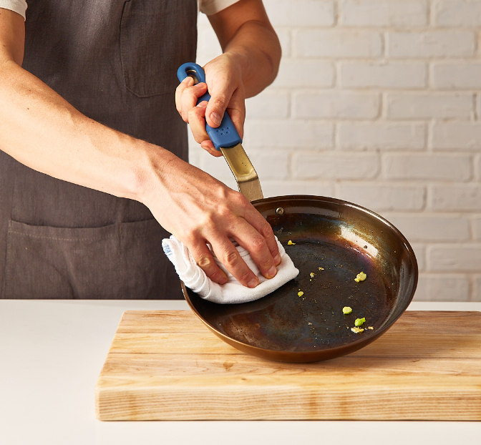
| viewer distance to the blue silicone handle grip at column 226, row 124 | 917 mm |
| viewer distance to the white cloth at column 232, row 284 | 822 mm |
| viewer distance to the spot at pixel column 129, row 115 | 1058 mm |
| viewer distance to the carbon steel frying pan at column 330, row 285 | 855 mm |
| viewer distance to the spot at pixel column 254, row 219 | 805 mm |
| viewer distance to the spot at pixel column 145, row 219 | 1102 mm |
